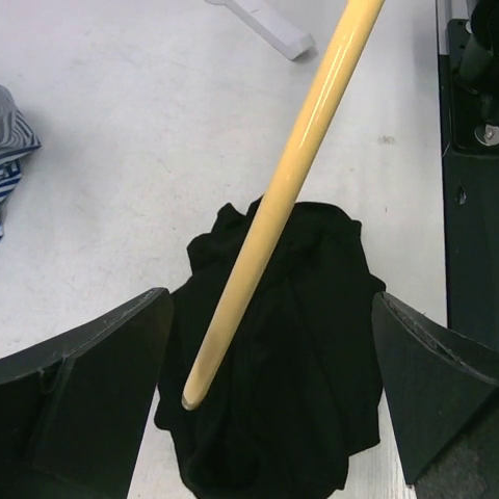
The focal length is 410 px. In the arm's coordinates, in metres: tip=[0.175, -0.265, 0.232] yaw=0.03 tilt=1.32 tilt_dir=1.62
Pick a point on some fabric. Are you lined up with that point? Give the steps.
Fabric: at (289, 408)
Spot straight below the gripper: (292, 371)
Error right in the picture ≈ -0.002 m
Error up in the picture ≈ -0.025 m
Picture right, in the arm's axes = (cos(yaw), sin(yaw)) = (cos(0.03), sin(0.03)) = (1.000, 0.030)
Picture up, in the arm's axes = (-sin(yaw), cos(yaw)) = (-0.030, 1.000)
Move = error right × picture right + error up × picture up = -0.002 × (1.000, 0.030) + (-0.025) × (-0.030, 1.000) = (-0.001, -0.025) m
Goal = tip + move = (0.175, -0.265) + (-0.001, -0.025) = (0.174, -0.290) m
Length of the move = √((-0.001)² + (-0.025)²) = 0.025 m
Lined up (within 0.02 m)? 0.025 ≥ 0.02, so no
